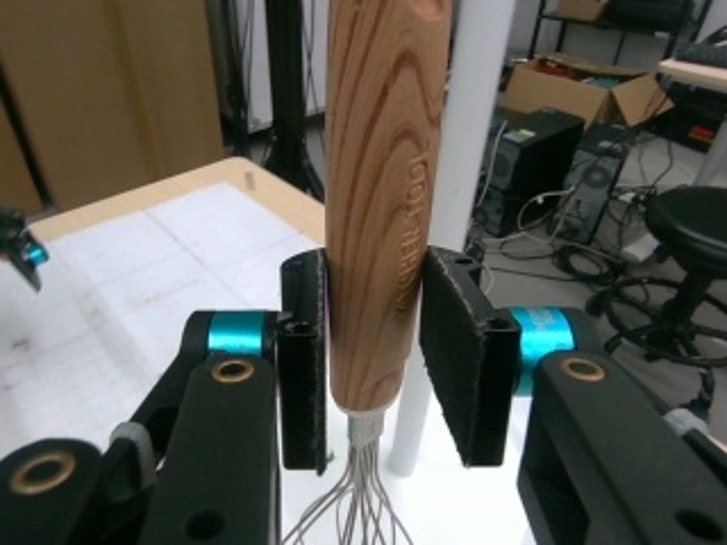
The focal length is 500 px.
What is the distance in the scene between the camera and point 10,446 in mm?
375

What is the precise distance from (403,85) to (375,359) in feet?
0.192

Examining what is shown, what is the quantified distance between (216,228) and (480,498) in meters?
0.453

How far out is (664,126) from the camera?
2.598 m

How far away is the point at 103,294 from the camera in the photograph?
0.528 m

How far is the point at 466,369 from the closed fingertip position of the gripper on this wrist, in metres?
0.039

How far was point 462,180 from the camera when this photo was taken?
218mm

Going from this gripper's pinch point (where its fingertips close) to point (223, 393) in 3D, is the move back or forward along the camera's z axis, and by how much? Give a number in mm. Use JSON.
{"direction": "back", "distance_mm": 52}

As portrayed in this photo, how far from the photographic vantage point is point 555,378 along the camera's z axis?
0.067m

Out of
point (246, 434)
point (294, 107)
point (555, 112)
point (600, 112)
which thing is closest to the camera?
point (246, 434)

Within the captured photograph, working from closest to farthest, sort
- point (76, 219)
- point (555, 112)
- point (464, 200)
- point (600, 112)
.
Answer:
point (464, 200)
point (76, 219)
point (555, 112)
point (600, 112)

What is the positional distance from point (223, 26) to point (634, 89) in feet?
6.099

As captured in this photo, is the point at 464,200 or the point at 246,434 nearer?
the point at 246,434

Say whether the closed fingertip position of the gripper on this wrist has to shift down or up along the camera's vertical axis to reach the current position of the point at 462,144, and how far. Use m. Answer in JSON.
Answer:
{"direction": "up", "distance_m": 0.059}

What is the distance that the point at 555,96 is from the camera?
2.430m

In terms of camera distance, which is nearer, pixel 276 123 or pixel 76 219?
pixel 76 219

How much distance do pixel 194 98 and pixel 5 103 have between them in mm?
662

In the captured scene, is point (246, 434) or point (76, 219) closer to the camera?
point (246, 434)

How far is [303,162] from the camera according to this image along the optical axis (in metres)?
1.570

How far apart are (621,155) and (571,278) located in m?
0.414

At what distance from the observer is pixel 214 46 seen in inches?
78.32

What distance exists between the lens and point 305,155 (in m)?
1.583

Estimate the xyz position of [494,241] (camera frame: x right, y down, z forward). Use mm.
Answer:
(468, -111, 1828)

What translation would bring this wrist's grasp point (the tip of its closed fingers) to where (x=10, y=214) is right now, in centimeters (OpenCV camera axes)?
(-27.9, -5.2, 25.5)

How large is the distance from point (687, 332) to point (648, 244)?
474mm

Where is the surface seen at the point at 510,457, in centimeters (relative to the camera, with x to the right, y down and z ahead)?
(11.0, 14.0, 38.1)

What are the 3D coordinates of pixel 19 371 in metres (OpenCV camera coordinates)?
(-0.322, 0.093, 0.436)
